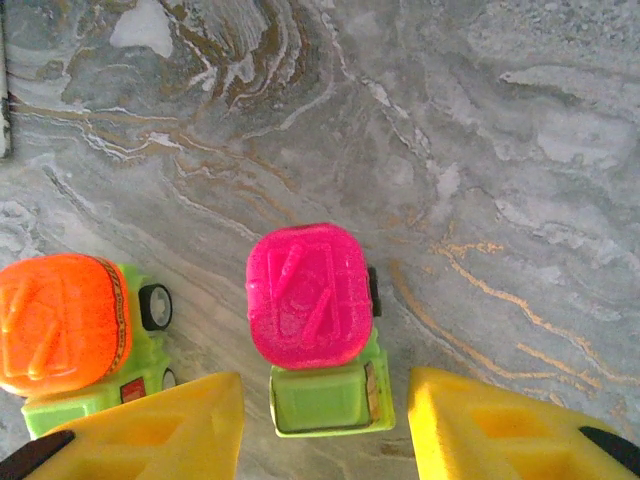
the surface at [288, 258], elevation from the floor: 1.2 inches
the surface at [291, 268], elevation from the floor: 1.2 inches
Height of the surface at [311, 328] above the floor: 1.3 inches
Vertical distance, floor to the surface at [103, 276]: 1.1 inches
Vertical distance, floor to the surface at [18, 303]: 1.5 inches
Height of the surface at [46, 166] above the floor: 0.0 inches
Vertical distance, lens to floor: 4.3 inches
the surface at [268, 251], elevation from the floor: 1.2 inches
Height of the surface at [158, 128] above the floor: 0.0 inches
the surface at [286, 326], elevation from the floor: 1.3 inches
